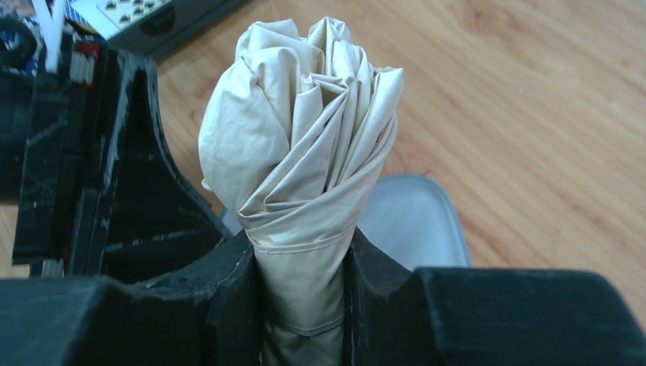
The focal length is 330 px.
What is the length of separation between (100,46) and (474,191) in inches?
9.91

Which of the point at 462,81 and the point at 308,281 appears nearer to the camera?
the point at 308,281

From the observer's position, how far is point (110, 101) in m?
0.116

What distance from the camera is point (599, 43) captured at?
322 millimetres

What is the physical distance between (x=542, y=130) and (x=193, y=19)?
1.077 feet

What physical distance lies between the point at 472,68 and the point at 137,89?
0.962ft

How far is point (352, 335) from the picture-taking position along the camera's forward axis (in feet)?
0.309

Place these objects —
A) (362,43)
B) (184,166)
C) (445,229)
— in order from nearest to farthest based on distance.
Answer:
1. (445,229)
2. (184,166)
3. (362,43)

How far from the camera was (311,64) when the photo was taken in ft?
0.323

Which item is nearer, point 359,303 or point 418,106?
point 359,303

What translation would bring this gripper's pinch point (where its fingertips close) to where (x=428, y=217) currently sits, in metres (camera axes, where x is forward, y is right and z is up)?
(0.070, 0.079, -0.007)

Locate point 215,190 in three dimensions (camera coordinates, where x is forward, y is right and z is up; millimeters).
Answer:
(97, -31, -3)

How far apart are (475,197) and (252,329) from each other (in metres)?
0.215

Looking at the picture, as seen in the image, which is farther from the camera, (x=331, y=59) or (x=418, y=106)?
(x=418, y=106)

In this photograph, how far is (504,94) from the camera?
296 millimetres

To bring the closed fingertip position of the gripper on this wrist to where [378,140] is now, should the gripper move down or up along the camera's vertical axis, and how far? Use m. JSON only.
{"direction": "up", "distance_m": 0.030}

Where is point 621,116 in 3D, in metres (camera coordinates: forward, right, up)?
(0.287, 0.267, 0.057)

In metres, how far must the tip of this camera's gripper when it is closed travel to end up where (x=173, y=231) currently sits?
0.065

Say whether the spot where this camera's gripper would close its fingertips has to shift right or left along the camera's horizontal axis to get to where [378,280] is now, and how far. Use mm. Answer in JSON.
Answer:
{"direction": "right", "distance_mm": 19}

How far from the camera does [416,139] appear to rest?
0.277m

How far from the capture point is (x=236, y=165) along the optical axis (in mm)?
92

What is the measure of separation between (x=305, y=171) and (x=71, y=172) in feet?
0.299

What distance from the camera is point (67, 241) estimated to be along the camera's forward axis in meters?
0.125

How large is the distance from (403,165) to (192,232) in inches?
6.79

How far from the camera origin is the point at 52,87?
111 millimetres

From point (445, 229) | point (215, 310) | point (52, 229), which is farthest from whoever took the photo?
point (445, 229)

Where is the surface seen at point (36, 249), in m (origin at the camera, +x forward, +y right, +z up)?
(0.122, -0.106, -0.026)
